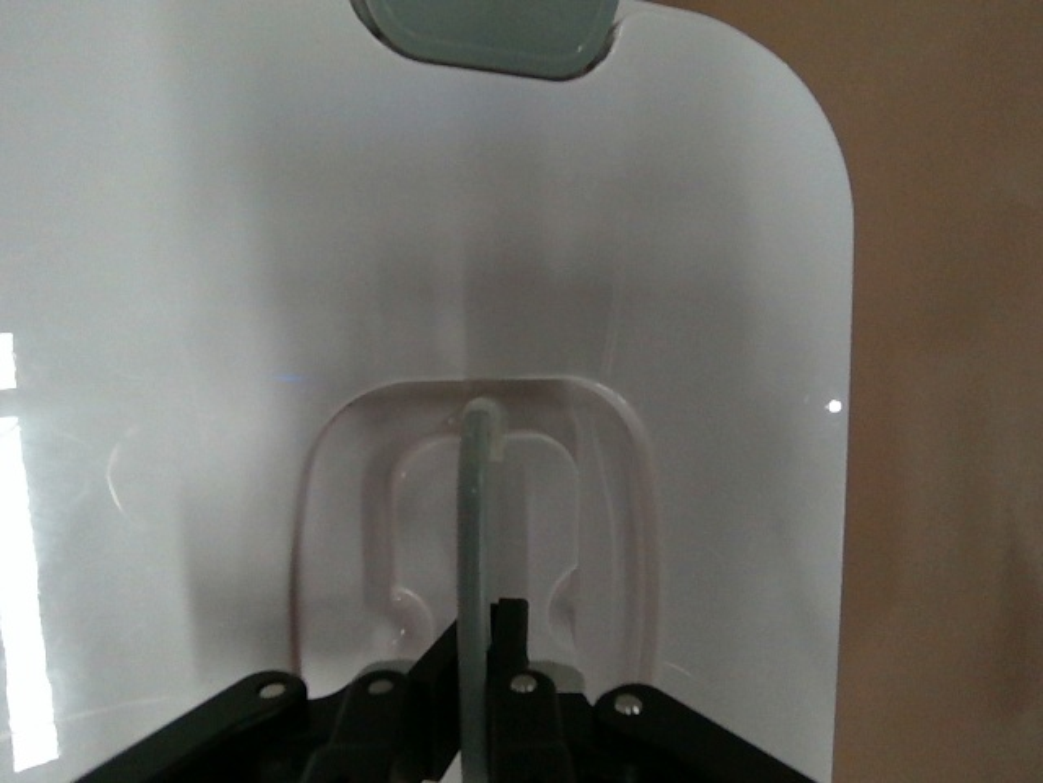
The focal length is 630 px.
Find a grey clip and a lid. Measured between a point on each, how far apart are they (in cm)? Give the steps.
Grey clip: at (486, 30), depth: about 20.0 cm
Lid: at (491, 245), depth: about 20.6 cm
Gap in the image plane: about 6.7 cm
Depth gap = 20.6 - 20.0 = 0.6 cm
Straight-line distance = sqrt(gap in the image plane^2 + depth gap^2) = sqrt(6.7^2 + 0.6^2) = 6.7 cm
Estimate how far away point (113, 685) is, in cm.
17.0
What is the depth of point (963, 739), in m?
0.423
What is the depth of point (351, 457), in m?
0.199
